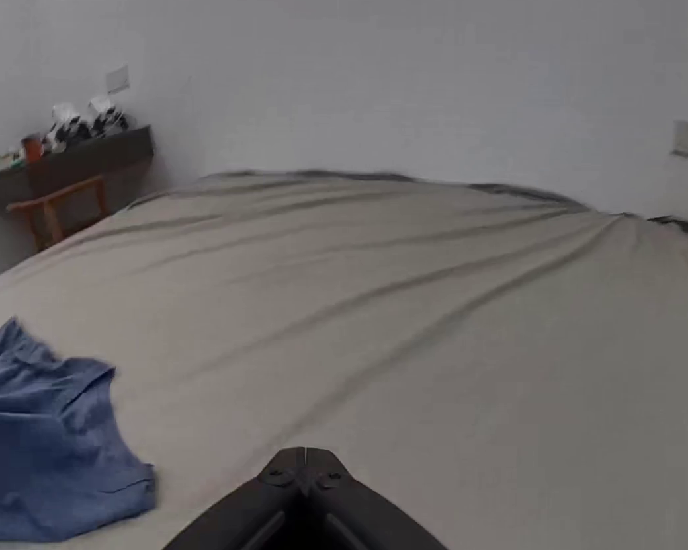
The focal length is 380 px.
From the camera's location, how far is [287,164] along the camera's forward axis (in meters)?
1.286

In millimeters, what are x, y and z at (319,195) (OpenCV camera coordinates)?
(-70, -231, 1075)

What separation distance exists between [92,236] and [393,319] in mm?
903

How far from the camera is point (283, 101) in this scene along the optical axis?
1.185 metres

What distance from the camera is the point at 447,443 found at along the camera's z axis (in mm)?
328

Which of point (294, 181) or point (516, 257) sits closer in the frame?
point (516, 257)

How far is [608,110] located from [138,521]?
1.291 meters

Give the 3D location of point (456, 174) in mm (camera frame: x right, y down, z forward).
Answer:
(346, -308, 1098)

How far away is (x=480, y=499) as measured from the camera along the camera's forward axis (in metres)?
0.271

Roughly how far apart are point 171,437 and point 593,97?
1.214 metres

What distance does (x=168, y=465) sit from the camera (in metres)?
0.301

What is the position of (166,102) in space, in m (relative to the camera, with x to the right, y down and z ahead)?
(-0.713, -0.726, 1.339)

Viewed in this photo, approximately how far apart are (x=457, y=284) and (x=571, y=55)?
0.796 m

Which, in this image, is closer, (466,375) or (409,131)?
(466,375)

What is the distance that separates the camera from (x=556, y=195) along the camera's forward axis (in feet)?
3.298

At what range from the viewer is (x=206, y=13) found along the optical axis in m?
1.105

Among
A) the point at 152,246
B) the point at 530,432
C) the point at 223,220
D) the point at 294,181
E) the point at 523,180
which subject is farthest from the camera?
the point at 294,181

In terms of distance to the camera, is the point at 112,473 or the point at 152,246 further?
the point at 152,246

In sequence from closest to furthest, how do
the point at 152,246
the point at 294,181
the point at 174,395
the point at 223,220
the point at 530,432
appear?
the point at 530,432
the point at 174,395
the point at 152,246
the point at 223,220
the point at 294,181

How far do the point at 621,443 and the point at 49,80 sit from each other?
2.598m

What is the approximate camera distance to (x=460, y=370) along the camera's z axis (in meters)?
0.417

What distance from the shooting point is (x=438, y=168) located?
1111 mm

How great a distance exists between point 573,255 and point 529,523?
23.74 inches
